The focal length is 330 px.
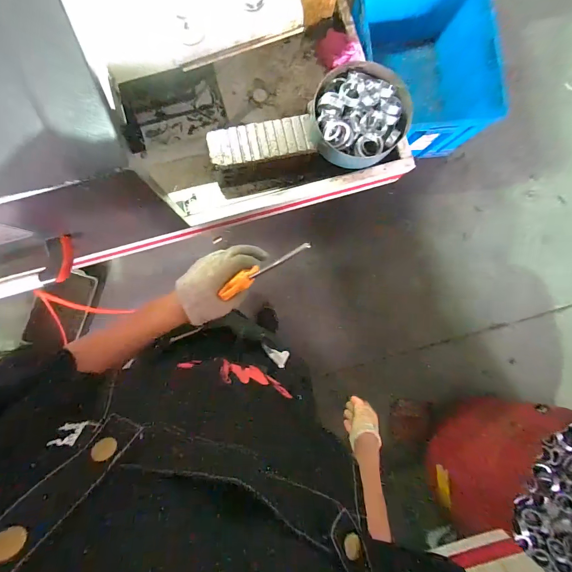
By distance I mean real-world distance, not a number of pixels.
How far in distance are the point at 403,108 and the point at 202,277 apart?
54.9 centimetres

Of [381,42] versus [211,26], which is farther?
[381,42]

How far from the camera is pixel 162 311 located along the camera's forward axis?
45.5 centimetres

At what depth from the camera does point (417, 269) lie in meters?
1.720

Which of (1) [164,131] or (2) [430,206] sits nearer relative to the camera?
(1) [164,131]

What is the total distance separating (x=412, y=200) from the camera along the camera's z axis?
5.345ft

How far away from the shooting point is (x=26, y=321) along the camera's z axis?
134.1 centimetres

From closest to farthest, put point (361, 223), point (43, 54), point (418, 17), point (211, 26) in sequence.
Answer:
point (43, 54) → point (211, 26) → point (418, 17) → point (361, 223)

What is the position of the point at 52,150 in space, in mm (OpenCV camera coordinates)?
(-237, -138, 317)

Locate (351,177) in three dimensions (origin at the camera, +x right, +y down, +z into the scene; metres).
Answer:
(0.139, -0.238, 0.730)

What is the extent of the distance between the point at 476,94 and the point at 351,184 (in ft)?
3.128

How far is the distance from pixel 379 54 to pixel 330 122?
1.001 meters

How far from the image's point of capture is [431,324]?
5.794 feet

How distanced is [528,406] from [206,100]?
1410 mm

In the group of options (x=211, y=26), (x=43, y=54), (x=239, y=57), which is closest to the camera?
(x=43, y=54)

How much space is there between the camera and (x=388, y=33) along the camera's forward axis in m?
1.308

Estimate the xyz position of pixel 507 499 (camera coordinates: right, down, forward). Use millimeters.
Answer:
(690, 669, 1143)

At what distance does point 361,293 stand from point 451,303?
42.8cm

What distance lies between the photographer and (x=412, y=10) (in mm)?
1255

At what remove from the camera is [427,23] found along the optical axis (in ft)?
4.286

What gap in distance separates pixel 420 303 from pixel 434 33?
117.6 cm

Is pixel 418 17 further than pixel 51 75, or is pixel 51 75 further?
pixel 418 17

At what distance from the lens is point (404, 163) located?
0.729 m
